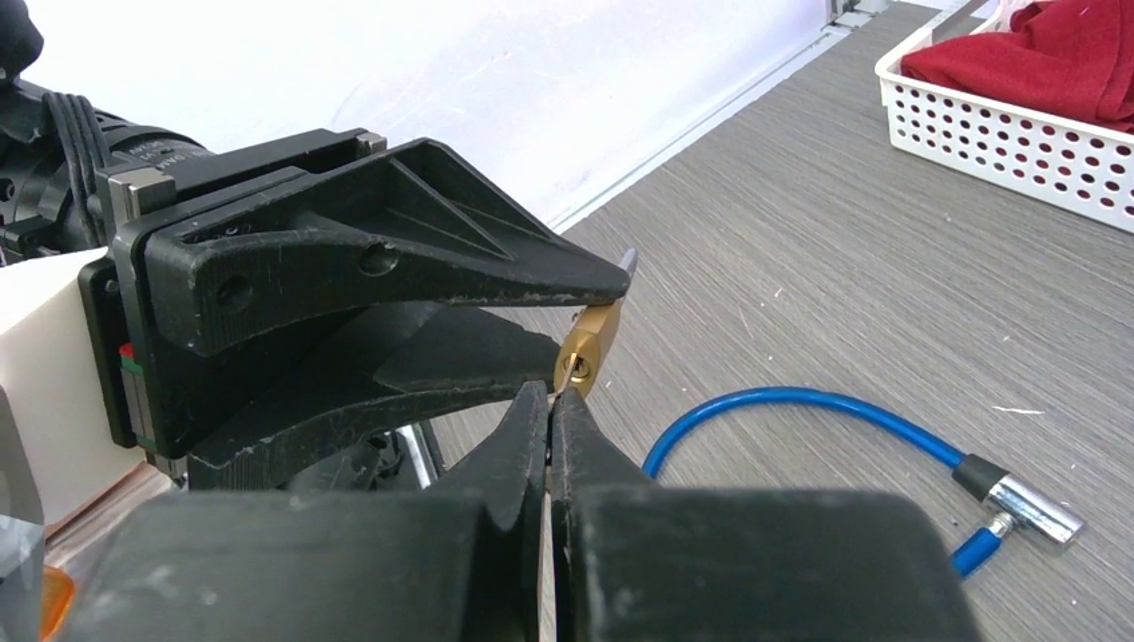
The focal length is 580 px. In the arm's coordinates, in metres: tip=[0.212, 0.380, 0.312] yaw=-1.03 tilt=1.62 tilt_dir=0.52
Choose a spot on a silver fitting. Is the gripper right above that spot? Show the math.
Silver fitting: pixel (1045, 520)
Going straight down, the gripper lands: below the image
Gap right in the image ≈ 0.174 m
Gap up in the image ≈ 0.046 m
Image right, in the arm's axes = (cos(yaw), sin(yaw)) = (cos(-1.03), sin(-1.03)) = (0.515, -0.857)
Image up, in the arm's axes = (-sin(yaw), cos(yaw)) = (0.857, 0.515)
Move = gap right * image right + gap up * image up = 0.174 * (0.515, -0.857) + 0.046 * (0.857, 0.515) = (0.129, -0.125) m
Target = tip + move = (0.212, 0.380) + (0.129, -0.125) = (0.341, 0.255) m
Distance to move = sqrt(0.129^2 + (-0.125)^2) = 0.180 m
Lined up (within 0.02 m)? 0.180 >= 0.02, so no
